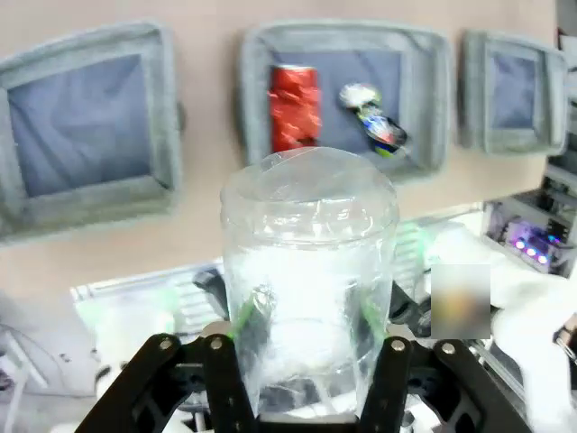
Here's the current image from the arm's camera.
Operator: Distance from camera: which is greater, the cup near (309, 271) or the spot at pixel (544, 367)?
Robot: the spot at pixel (544, 367)
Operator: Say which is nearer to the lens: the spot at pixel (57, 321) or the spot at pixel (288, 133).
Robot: the spot at pixel (288, 133)
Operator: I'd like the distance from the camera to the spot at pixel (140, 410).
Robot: about 7.6 centimeters
